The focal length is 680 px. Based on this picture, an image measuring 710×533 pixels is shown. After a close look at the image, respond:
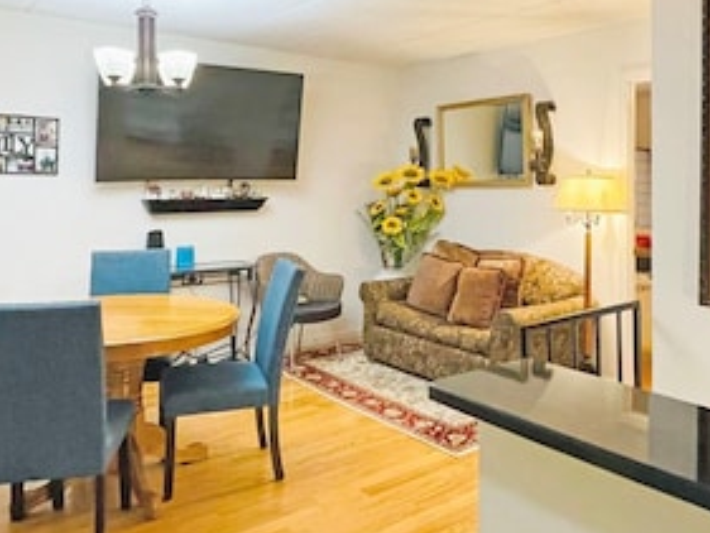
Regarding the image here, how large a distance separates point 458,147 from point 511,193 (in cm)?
63

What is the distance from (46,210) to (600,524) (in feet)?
13.9

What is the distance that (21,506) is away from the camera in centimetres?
294

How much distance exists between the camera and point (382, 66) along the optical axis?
5701 millimetres

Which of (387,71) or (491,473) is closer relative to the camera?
(491,473)

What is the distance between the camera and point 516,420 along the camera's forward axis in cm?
95

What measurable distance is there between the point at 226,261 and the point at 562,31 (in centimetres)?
290

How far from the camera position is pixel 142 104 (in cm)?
454

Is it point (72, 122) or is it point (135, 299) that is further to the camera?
point (72, 122)

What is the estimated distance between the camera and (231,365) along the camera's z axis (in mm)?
3401

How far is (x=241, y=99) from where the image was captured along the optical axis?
490cm

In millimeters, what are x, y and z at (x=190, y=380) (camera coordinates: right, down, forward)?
(-711, 480, 3208)

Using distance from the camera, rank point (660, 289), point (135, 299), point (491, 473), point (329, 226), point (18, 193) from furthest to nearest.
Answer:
point (329, 226)
point (18, 193)
point (135, 299)
point (660, 289)
point (491, 473)

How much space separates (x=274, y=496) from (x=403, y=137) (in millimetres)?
3545

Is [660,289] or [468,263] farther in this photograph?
[468,263]

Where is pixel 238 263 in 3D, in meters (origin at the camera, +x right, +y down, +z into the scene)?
(-0.82, -0.05, 5.12)

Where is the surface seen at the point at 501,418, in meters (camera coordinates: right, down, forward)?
(0.21, 0.21, 0.98)

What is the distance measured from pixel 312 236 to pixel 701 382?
3531 millimetres

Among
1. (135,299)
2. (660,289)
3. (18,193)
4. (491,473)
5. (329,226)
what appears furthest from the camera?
(329,226)

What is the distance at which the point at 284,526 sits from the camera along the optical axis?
111 inches

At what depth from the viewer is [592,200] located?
386 cm

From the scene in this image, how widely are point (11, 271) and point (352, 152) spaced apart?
261cm

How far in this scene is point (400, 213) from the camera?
543 centimetres
